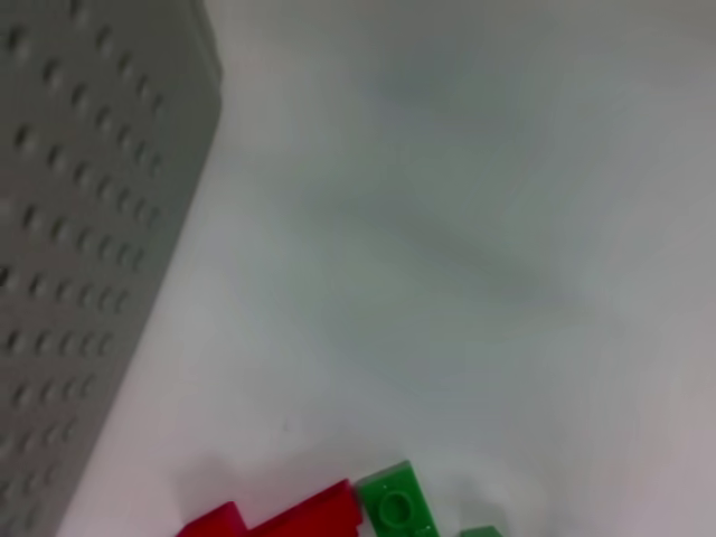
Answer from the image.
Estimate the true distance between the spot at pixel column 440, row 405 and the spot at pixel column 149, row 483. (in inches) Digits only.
3.3
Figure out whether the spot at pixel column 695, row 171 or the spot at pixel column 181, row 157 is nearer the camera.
spot at pixel column 181, row 157
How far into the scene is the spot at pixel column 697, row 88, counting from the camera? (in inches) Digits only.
7.9
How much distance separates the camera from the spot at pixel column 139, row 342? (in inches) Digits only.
7.1
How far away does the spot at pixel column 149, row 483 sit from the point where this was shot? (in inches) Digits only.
7.5
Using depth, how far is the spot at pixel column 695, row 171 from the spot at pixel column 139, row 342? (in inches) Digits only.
6.4
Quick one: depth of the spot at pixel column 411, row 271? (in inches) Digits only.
7.7
